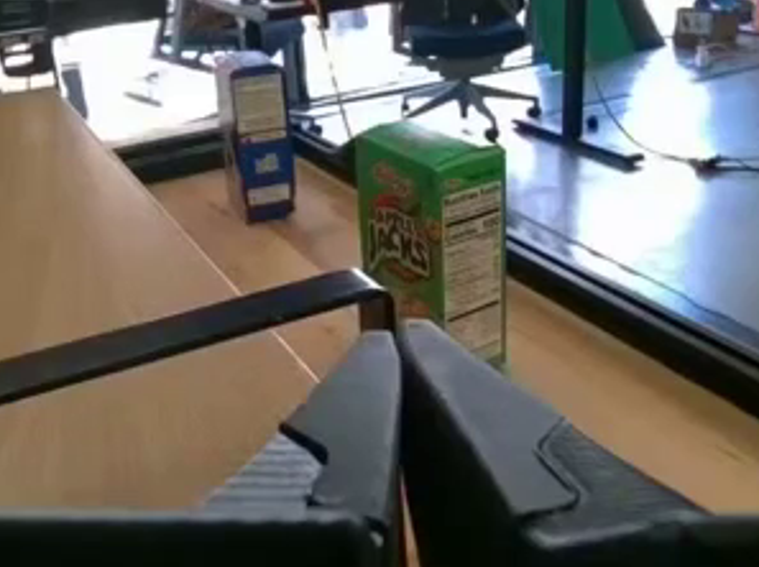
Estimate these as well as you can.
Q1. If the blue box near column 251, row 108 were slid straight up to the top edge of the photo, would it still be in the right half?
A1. no

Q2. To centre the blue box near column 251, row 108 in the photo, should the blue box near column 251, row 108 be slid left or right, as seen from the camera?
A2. right

